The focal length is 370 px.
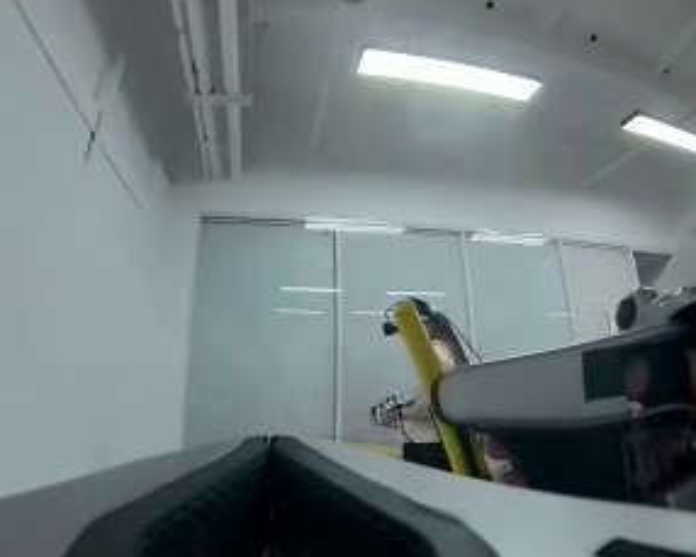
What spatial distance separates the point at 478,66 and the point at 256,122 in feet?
5.74

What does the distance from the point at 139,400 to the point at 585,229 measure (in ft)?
12.98

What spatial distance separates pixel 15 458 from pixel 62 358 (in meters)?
0.41

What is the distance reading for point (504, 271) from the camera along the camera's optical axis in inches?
116.90

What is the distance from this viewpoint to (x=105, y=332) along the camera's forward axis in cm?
144.8

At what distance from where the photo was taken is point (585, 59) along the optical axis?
2568 mm

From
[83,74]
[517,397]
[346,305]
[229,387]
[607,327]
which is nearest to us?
[517,397]

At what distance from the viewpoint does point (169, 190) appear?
8.015ft

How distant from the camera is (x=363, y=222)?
109.50 inches

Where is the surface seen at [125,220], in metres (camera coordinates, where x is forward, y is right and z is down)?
(1.653, -1.142, -0.304)

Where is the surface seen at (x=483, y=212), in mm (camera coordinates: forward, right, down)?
(3094, 1151, -544)

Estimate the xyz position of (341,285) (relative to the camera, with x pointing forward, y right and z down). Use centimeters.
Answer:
(261.8, -4.1, 5.2)

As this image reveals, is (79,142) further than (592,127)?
No

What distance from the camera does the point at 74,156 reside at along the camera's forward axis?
109.9cm

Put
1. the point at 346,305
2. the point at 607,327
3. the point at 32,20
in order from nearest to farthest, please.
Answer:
the point at 32,20 → the point at 346,305 → the point at 607,327

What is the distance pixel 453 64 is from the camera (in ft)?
6.07

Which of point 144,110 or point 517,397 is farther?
point 144,110

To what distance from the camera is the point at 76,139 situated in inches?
43.37

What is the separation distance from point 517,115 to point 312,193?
2.01 meters

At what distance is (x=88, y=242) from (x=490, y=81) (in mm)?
2266

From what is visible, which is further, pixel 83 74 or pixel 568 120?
pixel 568 120

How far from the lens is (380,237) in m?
2.81

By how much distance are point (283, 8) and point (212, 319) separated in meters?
2.18
